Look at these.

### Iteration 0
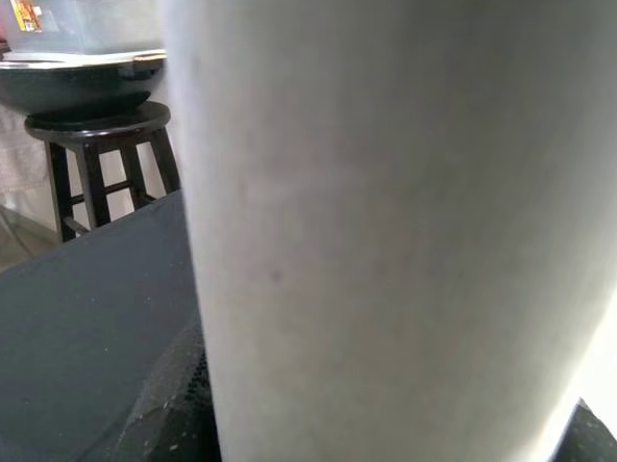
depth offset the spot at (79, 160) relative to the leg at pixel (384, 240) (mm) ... 660
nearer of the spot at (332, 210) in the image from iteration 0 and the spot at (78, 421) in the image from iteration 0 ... spot at (332, 210) in the image from iteration 0
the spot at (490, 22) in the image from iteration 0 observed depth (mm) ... 38

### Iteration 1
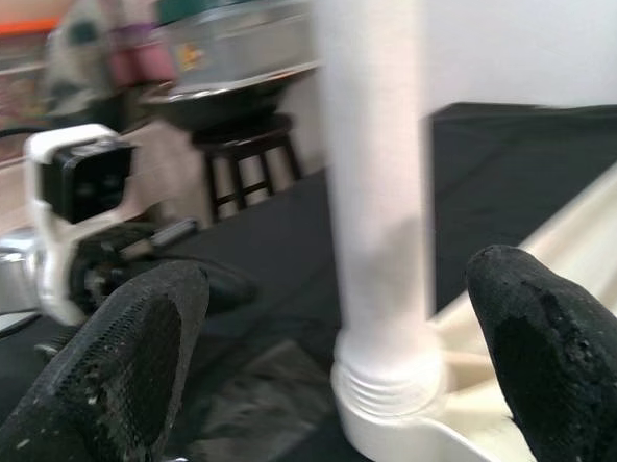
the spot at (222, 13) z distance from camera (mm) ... 837
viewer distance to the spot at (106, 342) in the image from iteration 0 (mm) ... 244
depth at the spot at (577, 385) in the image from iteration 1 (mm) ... 63
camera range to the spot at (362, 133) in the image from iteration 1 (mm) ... 162
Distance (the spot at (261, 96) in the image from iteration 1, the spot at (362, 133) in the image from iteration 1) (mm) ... 863
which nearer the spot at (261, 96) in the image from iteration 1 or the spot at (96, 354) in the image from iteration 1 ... spot at (96, 354) in the image from iteration 1
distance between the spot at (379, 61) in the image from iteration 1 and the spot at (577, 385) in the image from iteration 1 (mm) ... 121
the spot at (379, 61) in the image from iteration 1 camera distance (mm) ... 150
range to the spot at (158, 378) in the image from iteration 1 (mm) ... 73
